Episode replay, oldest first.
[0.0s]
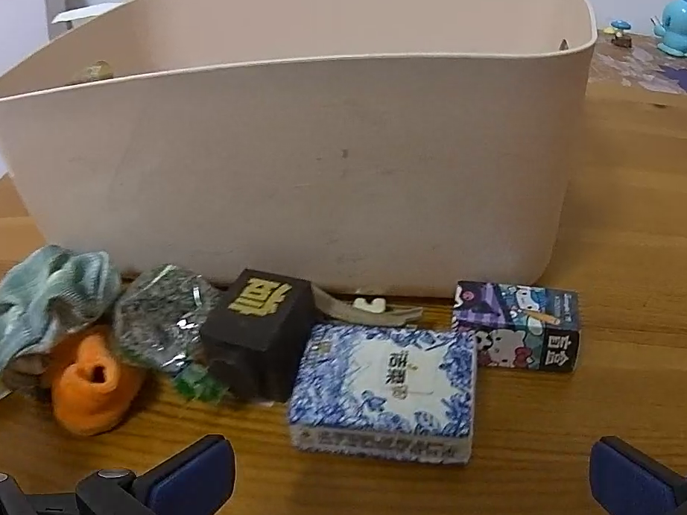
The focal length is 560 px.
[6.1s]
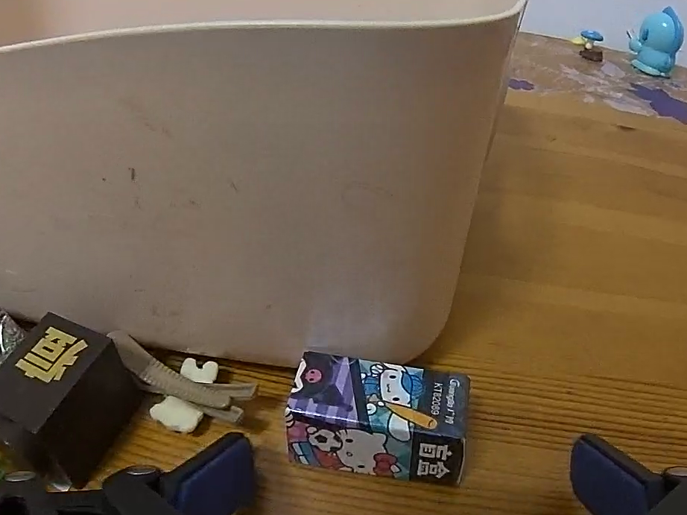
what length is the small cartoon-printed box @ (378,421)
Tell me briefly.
Best guess, 49 mm.
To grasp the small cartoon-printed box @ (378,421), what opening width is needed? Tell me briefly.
Probably around 33 mm.
